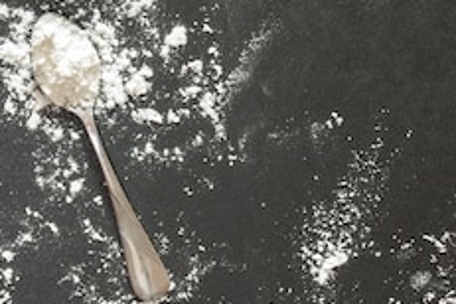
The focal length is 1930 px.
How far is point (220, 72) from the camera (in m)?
0.701
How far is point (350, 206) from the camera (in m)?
0.703
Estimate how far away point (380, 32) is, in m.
0.700
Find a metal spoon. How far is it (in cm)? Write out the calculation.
Position in the image: (77, 97)
Opposite edges: (46, 12), (158, 299)
Size in the image = √((158 - 46)² + (299 - 12)²) = 308 px
True size ≈ 11.0 cm
Depth = focal length × true size / size in the image = 1930 × 11.0 / 308 = 68.9 cm
